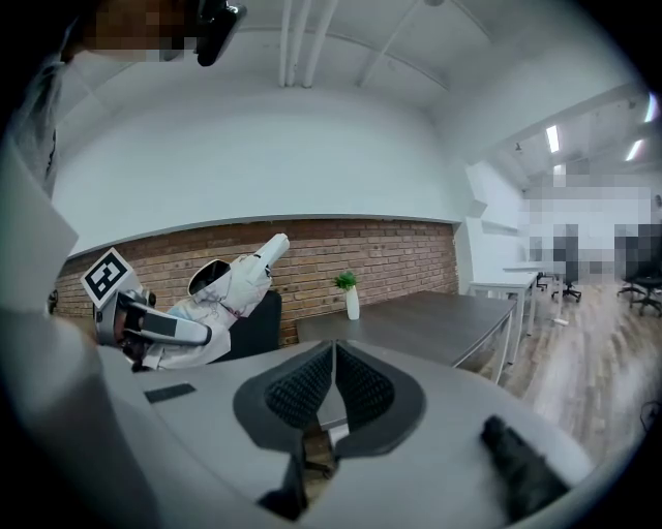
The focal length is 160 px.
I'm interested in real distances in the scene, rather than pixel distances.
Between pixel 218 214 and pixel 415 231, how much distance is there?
5.321ft

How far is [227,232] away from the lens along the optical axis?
0.944 meters

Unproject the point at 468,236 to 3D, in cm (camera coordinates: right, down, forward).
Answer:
(154.5, -31.8, 143.5)

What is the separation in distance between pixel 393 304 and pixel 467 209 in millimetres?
1432

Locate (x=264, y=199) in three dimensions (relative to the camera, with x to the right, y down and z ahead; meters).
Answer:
(-0.427, -0.404, 0.897)

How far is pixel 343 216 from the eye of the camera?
109.6 centimetres

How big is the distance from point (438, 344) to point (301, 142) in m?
1.464

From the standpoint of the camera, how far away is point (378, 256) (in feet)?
4.146

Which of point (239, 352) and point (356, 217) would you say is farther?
point (356, 217)

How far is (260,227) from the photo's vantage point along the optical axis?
1013 mm

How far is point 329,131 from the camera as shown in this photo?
1.057 metres

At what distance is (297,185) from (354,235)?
0.560m

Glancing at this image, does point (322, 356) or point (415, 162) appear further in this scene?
point (415, 162)

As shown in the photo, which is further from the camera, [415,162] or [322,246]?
[415,162]

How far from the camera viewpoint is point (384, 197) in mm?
1154

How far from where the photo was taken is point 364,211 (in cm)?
109.2

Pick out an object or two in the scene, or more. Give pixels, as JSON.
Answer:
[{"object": "umbrella", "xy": [233, 285]}]

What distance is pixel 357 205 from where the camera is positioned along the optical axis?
1.078 meters
